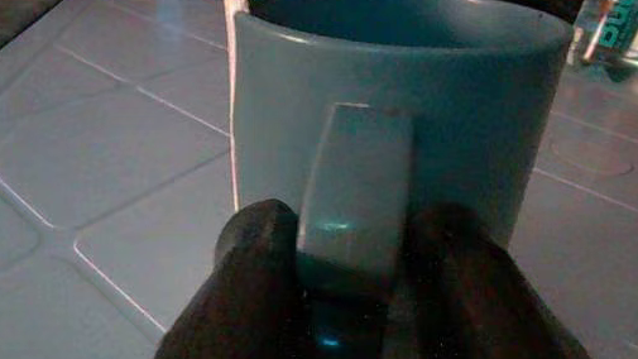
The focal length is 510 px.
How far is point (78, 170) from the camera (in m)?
0.233
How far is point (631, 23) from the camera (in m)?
0.434
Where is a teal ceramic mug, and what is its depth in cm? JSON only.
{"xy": [387, 101], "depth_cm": 9.3}
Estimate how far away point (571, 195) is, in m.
0.249
